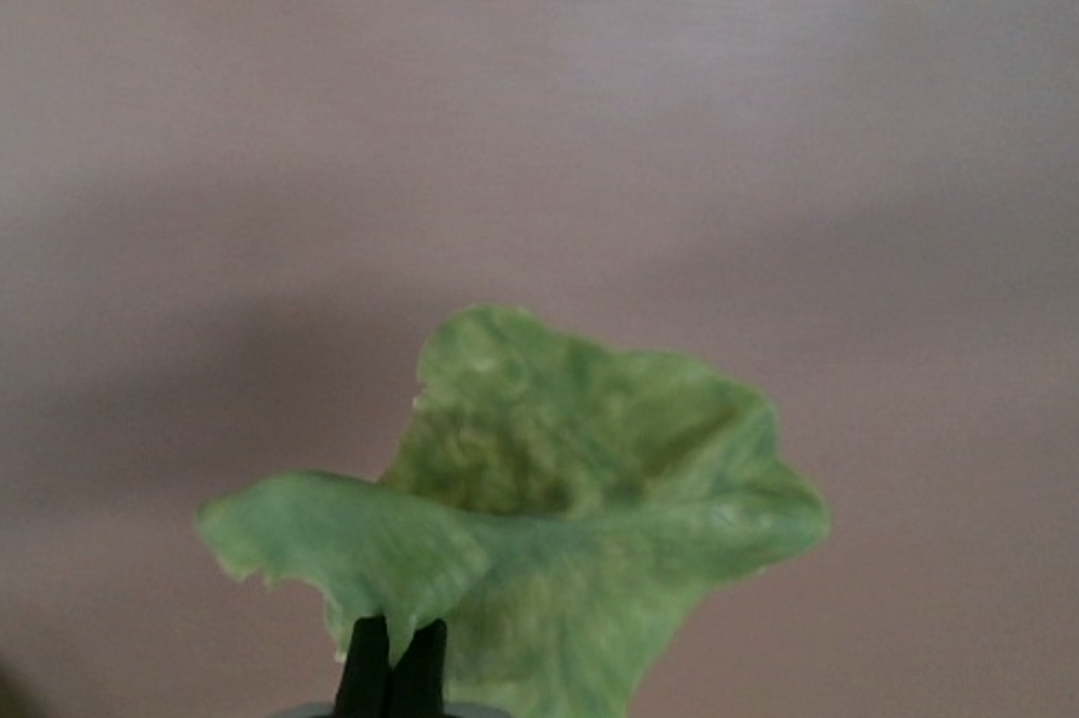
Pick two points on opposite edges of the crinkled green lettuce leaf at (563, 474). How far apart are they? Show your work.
Actual size ~ 8.0 cm
Edges: (392, 637), (687, 358)
Apparent size = sqrt((687 - 392)**2 + (637 - 358)**2) = 406 px
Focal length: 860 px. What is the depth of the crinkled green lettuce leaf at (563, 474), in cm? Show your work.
Depth = focal length * actual size / apparent size = 860 * 8.0 / 406 = 16.9 cm
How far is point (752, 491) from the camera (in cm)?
16.5
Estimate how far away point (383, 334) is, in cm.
39.5
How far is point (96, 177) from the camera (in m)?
0.373
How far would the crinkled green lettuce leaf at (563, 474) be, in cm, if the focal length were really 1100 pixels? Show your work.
Depth = focal length * actual size / apparent size = 1100 * 8.0 / 406 = 21.7 cm
